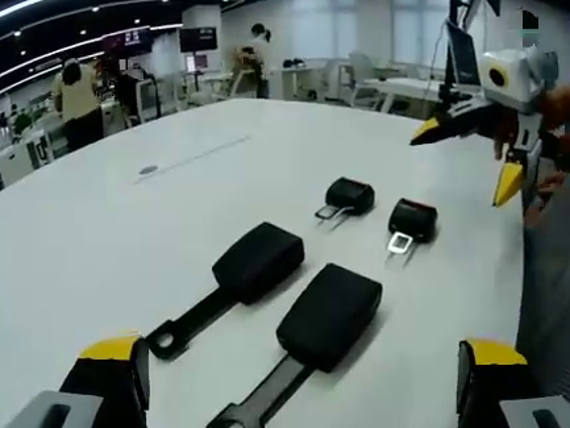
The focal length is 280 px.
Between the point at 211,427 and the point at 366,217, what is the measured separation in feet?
0.90

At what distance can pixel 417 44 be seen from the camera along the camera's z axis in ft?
10.60

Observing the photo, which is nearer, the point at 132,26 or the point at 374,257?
the point at 374,257

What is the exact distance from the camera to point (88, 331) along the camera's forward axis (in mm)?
200

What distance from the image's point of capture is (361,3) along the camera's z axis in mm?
3466

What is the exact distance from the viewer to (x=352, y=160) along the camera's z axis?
482 mm

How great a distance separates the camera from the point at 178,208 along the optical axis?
1.237 ft

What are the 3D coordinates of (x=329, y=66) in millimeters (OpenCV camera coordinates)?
(678, -2285, 3865)

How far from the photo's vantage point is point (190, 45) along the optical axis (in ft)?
8.91

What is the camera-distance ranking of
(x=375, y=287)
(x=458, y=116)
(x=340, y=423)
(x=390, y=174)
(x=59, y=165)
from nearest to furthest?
(x=340, y=423) → (x=375, y=287) → (x=458, y=116) → (x=390, y=174) → (x=59, y=165)

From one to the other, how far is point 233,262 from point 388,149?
42.1 centimetres

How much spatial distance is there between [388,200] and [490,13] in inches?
157.80

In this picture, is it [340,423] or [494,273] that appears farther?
[494,273]

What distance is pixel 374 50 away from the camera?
370.1 cm

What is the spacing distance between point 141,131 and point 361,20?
4.32 meters

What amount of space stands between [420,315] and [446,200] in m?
0.21

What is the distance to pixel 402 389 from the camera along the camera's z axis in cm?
15.2

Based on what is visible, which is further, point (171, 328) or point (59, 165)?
point (59, 165)

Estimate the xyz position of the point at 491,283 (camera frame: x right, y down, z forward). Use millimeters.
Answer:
(202, 71, 214)

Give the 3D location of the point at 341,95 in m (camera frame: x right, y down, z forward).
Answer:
(0.778, -1.645, 3.578)

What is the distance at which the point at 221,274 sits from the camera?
0.23 m

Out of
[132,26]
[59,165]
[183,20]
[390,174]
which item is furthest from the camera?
[183,20]

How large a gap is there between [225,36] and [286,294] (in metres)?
6.84
